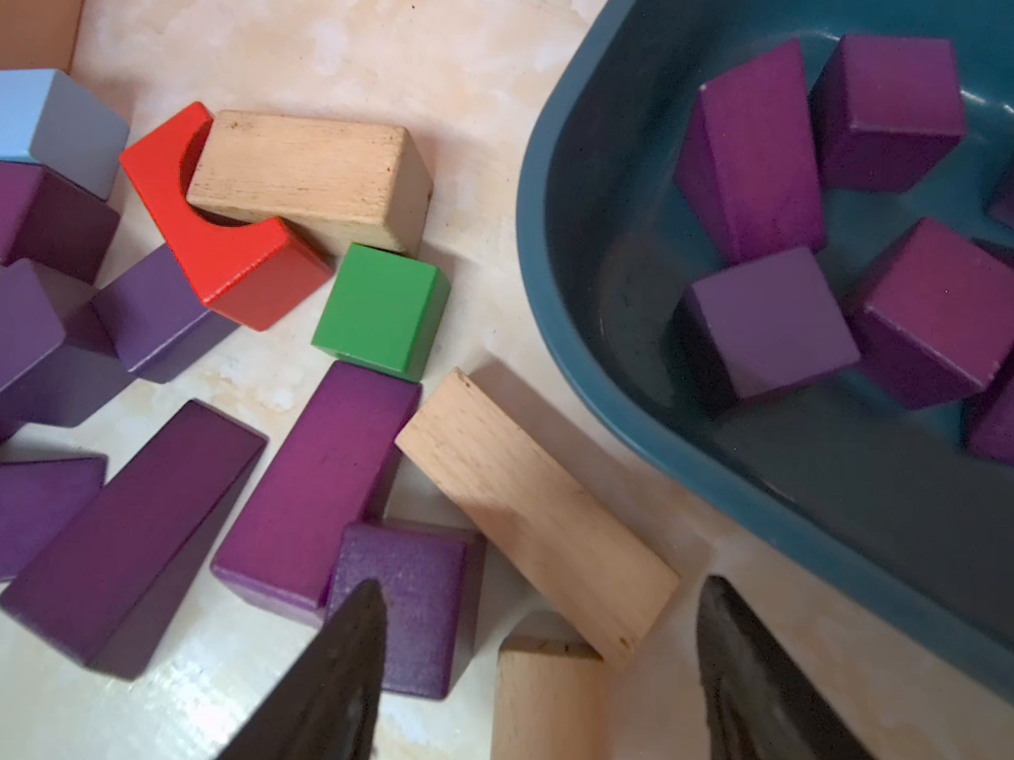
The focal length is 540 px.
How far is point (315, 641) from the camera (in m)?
0.080
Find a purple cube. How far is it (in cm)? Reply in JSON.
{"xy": [419, 589], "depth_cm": 11.9}
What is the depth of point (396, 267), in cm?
15.7
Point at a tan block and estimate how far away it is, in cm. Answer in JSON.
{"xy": [549, 723], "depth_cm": 12.1}
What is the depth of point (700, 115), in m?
0.140
